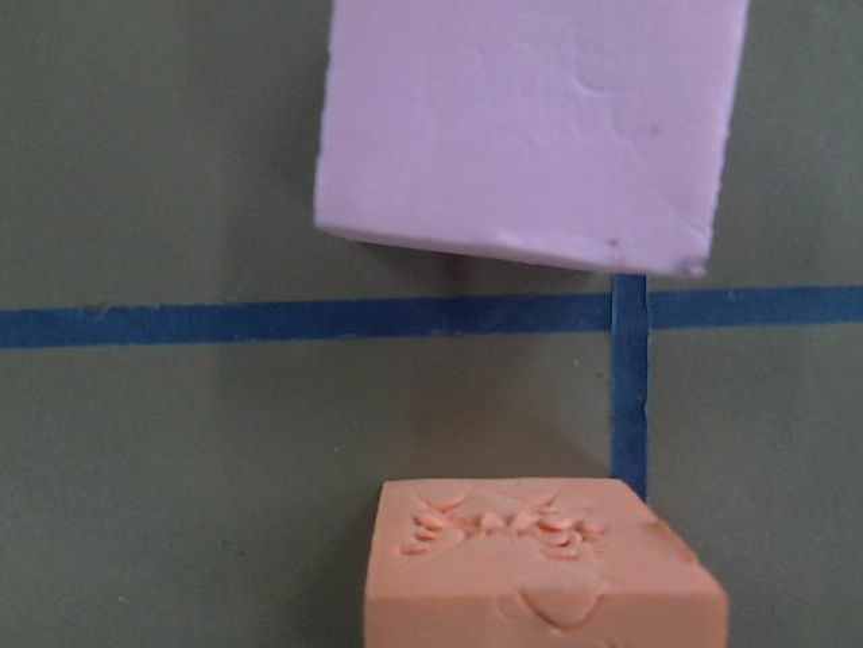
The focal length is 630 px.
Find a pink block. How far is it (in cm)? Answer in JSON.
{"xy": [534, 131], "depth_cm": 9.5}
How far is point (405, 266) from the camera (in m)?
0.155
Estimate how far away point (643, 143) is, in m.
0.096
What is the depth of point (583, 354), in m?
0.159
